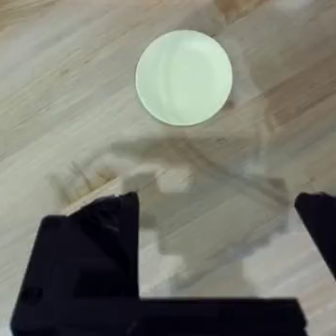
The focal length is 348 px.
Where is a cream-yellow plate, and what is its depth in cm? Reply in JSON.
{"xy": [184, 77], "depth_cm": 41.9}
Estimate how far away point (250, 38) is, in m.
0.419
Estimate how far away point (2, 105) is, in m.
0.439
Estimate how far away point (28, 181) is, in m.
0.435
